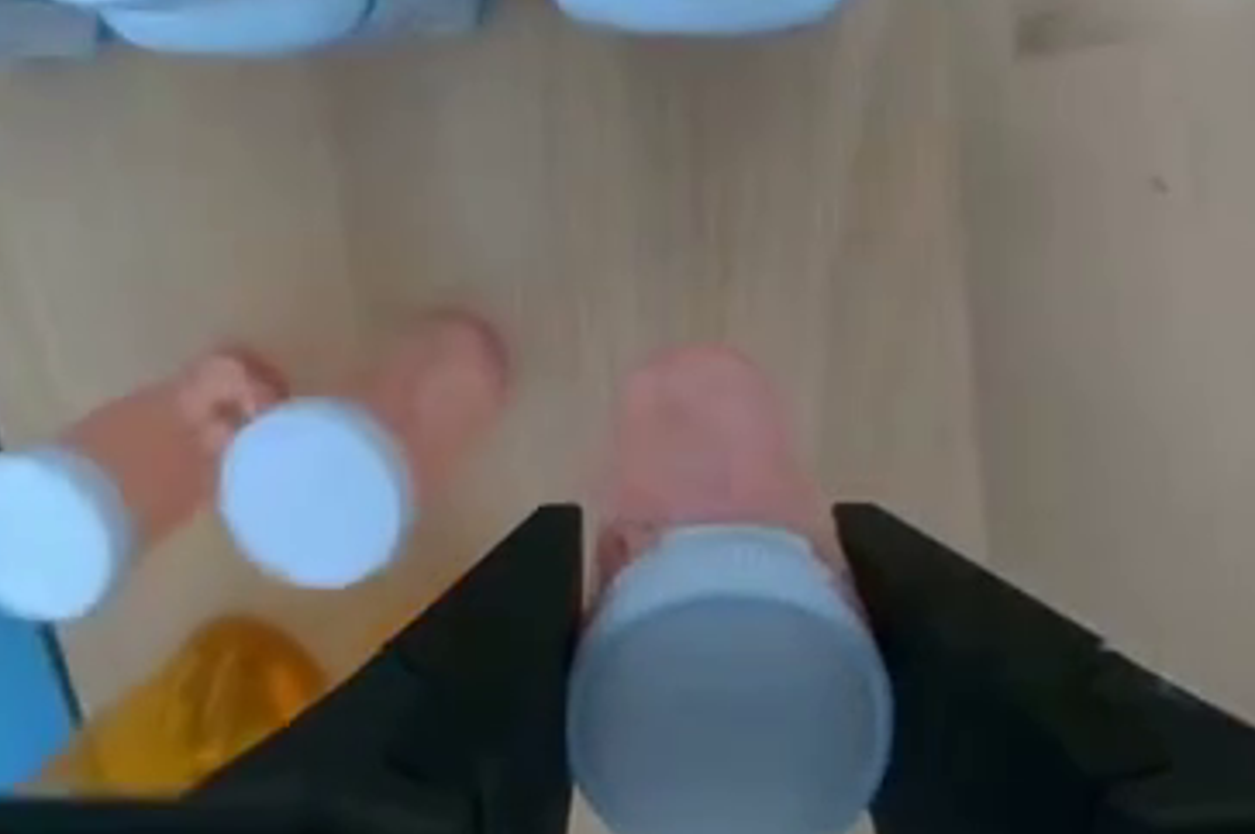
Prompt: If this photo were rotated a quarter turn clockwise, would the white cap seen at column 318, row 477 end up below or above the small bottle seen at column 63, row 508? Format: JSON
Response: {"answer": "below"}

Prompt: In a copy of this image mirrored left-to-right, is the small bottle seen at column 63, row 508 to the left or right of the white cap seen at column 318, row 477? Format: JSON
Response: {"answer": "right"}

